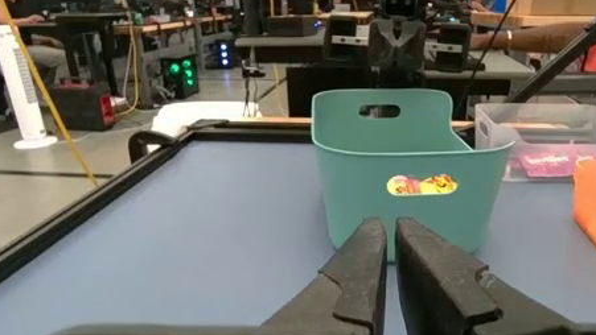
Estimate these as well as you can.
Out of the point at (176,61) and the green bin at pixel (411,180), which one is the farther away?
The point at (176,61)

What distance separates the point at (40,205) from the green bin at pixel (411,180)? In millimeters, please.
2826 millimeters

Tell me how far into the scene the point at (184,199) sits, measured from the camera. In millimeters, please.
568 millimeters

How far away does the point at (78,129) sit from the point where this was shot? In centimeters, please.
410 centimeters

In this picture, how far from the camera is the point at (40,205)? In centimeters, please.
268 centimeters

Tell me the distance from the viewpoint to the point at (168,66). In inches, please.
200 inches

